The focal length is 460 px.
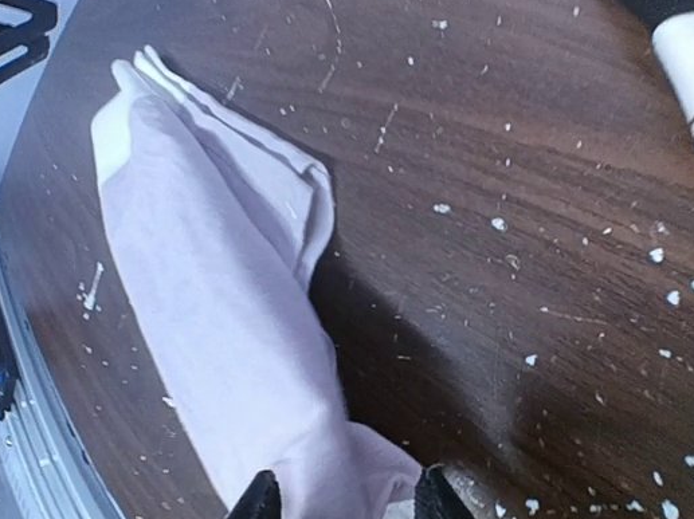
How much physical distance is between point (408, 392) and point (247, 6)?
0.665ft

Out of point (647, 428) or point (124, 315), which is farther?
point (124, 315)

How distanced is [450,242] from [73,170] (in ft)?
0.971

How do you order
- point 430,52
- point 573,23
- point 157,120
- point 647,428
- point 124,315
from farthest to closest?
point 124,315 > point 157,120 > point 430,52 > point 573,23 > point 647,428

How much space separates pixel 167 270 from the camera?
0.538 feet

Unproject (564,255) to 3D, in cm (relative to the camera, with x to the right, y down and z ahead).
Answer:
(6.0, -0.1, 11.5)

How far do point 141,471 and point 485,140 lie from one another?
0.723 ft

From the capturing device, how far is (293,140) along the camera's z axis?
0.576 feet

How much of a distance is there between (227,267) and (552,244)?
0.100 meters

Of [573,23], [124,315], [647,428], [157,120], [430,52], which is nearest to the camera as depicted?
[647,428]

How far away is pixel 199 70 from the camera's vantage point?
22.3cm

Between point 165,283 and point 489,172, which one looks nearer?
point 489,172

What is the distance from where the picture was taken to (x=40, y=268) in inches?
12.23

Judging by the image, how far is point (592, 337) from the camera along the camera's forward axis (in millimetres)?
108

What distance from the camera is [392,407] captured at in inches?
5.37

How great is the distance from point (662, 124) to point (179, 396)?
0.186 meters

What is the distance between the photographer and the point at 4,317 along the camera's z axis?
356 millimetres

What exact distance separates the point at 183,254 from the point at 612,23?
16.5 centimetres

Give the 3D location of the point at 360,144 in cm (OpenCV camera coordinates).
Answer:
(0.5, -4.1, 15.8)

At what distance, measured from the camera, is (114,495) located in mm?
215

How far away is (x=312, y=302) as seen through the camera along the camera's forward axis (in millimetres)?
159

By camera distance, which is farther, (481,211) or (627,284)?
(481,211)

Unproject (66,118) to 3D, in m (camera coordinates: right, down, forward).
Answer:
(-0.245, -0.122, 0.332)
